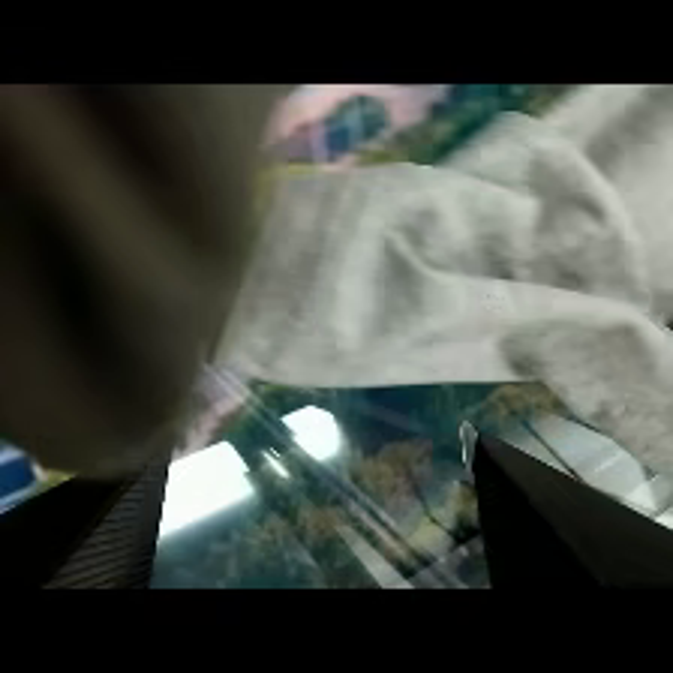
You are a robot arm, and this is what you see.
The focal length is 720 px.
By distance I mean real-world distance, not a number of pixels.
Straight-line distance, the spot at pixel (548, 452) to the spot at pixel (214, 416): 0.194 m.
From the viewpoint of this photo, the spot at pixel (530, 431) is 0.339 m away.
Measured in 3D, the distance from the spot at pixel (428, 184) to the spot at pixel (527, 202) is 0.050 m.
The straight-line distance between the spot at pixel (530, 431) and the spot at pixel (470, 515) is 0.049 m.
